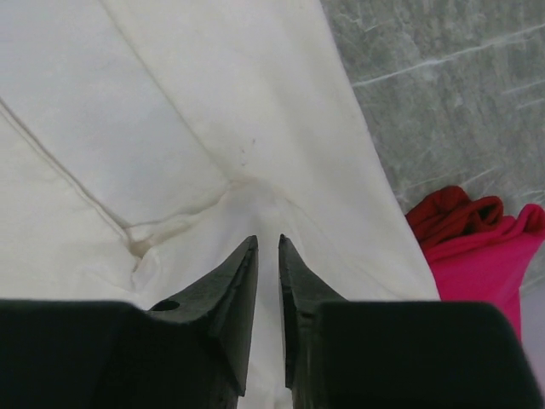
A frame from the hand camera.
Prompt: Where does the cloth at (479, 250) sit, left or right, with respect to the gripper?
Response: right

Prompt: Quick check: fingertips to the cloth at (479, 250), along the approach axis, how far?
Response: 6.1 centimeters

